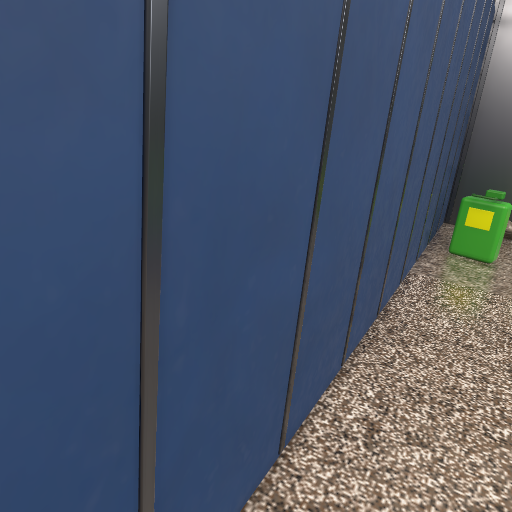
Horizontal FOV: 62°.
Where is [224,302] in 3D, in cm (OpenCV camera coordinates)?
(-4.8, 7.0, 64.8)

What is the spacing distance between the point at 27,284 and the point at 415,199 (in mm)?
2044

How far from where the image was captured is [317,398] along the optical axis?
1322 mm

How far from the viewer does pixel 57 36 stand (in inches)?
12.58

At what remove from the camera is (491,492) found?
1073 mm

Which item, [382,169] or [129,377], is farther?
[382,169]

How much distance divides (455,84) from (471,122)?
159.4cm

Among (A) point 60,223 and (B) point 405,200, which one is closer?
(A) point 60,223

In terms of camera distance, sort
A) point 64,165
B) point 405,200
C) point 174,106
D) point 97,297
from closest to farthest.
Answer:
1. point 64,165
2. point 97,297
3. point 174,106
4. point 405,200

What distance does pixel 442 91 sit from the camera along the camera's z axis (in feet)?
6.670

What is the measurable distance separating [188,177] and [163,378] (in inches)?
10.21

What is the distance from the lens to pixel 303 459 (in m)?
1.115

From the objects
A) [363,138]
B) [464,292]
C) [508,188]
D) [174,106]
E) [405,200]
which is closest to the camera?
[174,106]

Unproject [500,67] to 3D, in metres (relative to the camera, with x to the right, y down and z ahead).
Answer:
(2.057, -1.586, 3.596)

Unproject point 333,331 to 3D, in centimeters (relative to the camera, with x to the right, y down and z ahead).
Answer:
(23.5, 22.9, 129.4)

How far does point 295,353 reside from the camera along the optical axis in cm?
100.0

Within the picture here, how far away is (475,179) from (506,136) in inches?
16.66

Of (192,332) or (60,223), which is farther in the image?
(192,332)

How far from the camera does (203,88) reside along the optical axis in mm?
483

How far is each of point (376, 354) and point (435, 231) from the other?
2225mm

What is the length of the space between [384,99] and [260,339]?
0.766 m

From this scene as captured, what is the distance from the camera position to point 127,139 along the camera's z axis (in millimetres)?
403

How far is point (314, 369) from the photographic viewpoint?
1206mm
